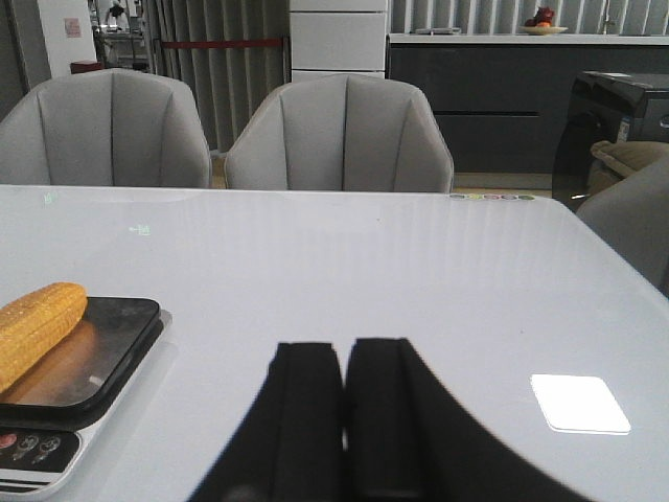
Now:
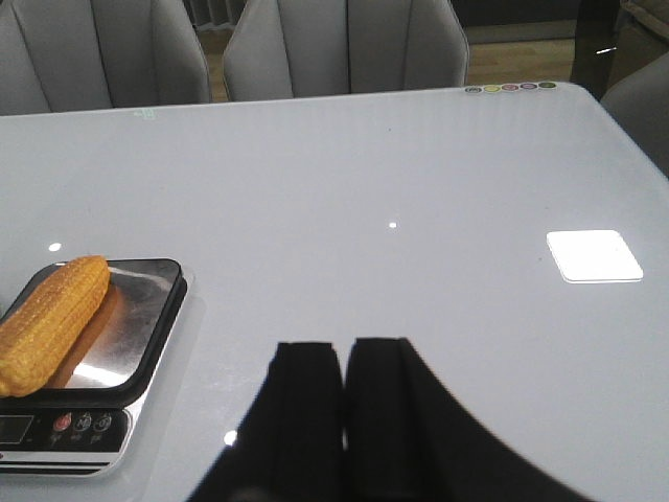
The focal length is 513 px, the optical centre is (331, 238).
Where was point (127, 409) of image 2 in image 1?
[78, 432]
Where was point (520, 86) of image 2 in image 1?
[500, 196]
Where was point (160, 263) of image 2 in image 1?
[139, 301]
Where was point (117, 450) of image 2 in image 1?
[61, 470]
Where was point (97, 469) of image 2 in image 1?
[35, 487]
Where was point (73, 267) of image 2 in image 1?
[52, 288]
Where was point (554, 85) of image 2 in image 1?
[532, 198]
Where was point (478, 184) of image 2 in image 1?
[461, 268]
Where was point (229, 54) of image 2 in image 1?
[233, 154]
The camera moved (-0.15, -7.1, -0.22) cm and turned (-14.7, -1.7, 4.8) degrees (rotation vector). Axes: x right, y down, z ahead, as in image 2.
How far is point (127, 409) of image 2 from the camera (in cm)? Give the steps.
In image 1: (78, 432)
Lens distortion: small
Without the rotation = (78, 432) rotated by (14.7, 1.7, -4.8) degrees = (122, 309)
Shift in y = 309 - 409 = -100 px
Pixels from centre = 309 - 238 = 71 px
Depth = (focal length * move down - pixels from centre * move ahead) / shift = (513 * (-7.1) - 71 * (-0.22)) / (-100) = (-3642.3 - (-15.62)) / (-100) = -3626.68 / (-100) = 36.3 cm
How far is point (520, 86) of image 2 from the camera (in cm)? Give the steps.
In image 1: (500, 196)
Lens distortion: small
Without the rotation = (500, 196) rotated by (14.7, 1.7, -4.8) degrees = (518, 40)
Shift in y = 40 - 86 = -46 px
Pixels from centre = 40 - 238 = -198 px
Depth = (focal length * move down - pixels from centre * move ahead) / shift = (513 * (-7.1) - (-198) * (-0.22)) / (-46) = (-3642.3 - 43.56) / (-46) = -3685.86 / (-46) = 80.1 cm
